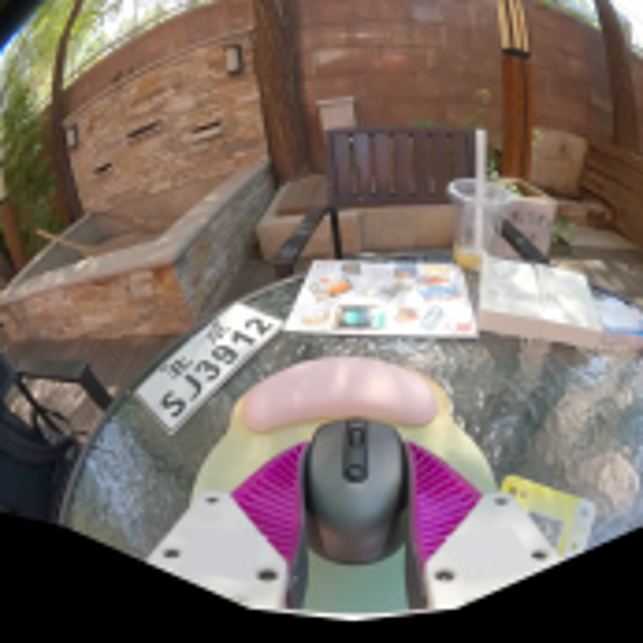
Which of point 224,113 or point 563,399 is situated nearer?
point 563,399

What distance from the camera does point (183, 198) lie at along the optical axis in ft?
10.058

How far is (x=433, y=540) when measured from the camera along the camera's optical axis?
2.86 inches

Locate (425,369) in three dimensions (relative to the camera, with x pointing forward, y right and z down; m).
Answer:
(0.295, 0.098, 0.046)

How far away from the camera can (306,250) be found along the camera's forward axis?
210.6cm

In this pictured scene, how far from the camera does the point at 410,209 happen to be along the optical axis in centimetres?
191.9

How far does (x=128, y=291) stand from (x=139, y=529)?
1.602 meters

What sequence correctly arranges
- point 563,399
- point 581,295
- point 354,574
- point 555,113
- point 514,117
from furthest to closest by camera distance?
point 555,113
point 514,117
point 581,295
point 563,399
point 354,574

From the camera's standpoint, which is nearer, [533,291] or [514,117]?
[533,291]

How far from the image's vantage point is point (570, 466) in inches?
7.26

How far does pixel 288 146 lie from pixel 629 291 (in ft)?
9.701

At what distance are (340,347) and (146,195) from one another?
12.051 feet

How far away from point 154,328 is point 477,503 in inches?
72.96

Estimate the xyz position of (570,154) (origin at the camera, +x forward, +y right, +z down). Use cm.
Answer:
(227.7, 253.8, -179.3)

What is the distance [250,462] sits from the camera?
24.0cm

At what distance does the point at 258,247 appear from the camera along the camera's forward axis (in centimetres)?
239.8

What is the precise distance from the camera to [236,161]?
110.22 inches

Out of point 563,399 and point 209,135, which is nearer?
point 563,399

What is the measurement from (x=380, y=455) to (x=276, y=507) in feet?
0.156

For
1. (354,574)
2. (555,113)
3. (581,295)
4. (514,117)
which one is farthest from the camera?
(555,113)

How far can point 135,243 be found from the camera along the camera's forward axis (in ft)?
9.994

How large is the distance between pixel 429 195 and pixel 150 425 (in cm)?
101.8

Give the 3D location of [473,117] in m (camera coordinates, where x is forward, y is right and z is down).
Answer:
(2.445, 1.425, -2.019)
